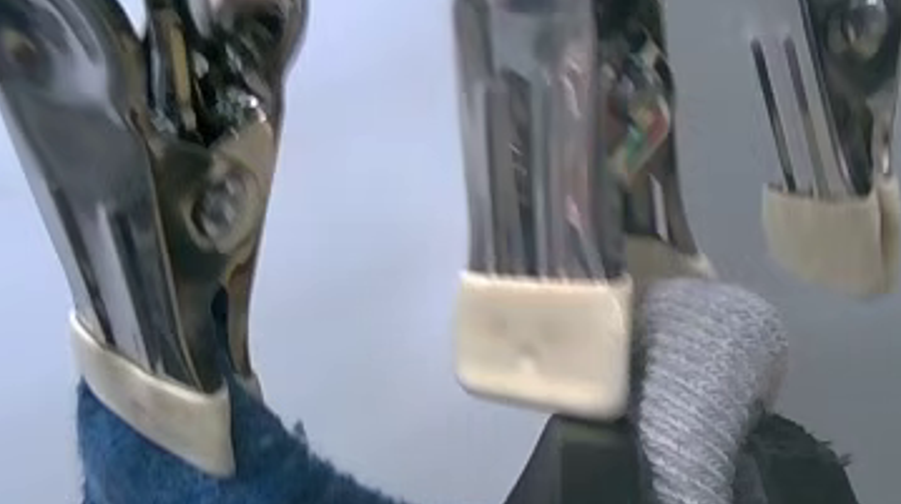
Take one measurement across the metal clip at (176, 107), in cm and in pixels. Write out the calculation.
True size ≈ 2.6 cm
Edges: (24, 160), (285, 71)
Apparent size = sqrt((285 - 24)^2 + (160 - 71)^2) = 276 px
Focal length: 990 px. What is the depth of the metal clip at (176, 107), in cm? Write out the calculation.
Depth = focal length * true size / apparent size = 990 * 2.6 / 276 = 9.3 cm
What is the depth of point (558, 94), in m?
0.087
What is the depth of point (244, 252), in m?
0.100
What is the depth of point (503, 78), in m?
0.088
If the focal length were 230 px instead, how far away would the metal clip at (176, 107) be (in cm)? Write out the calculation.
Depth = focal length * true size / apparent size = 230 * 2.6 / 276 = 2.2 cm
